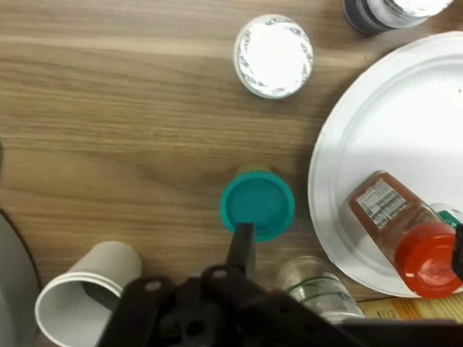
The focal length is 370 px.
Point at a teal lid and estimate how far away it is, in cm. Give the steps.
Pixel: (257, 201)
Opposite edges: (223, 192), (293, 217)
Span in pixels = sqrt((293 - 223)**2 + (217 - 192)**2) = 74 px
True span ~ 5.0 cm
Depth = focal length * true span / span in pixels = 370 * 5.0 / 74 = 25.0 cm
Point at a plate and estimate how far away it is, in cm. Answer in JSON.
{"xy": [449, 118], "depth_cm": 30.0}
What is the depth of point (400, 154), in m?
0.307
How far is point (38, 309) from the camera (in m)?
0.248
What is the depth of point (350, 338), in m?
0.079
